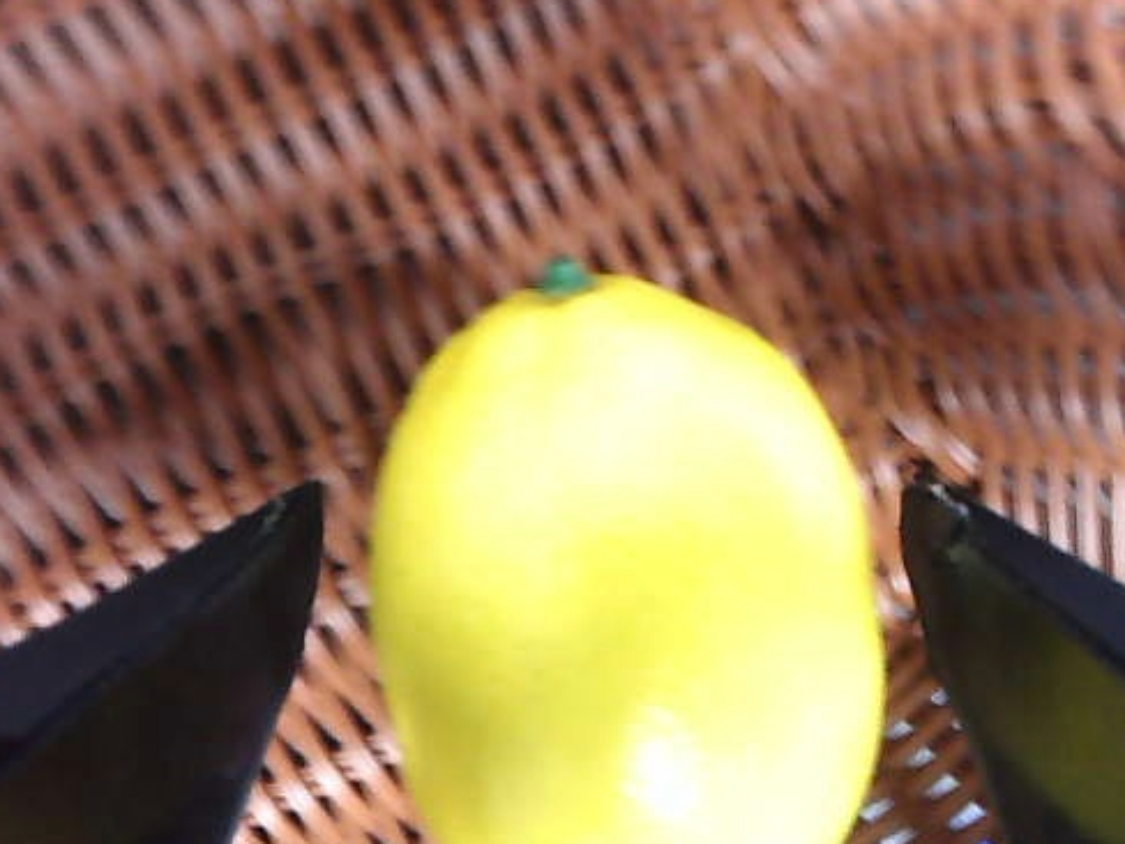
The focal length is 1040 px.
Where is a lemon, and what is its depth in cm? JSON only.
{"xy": [625, 598], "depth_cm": 10.3}
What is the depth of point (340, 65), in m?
0.142
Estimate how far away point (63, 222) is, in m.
0.140
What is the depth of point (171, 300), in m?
0.143
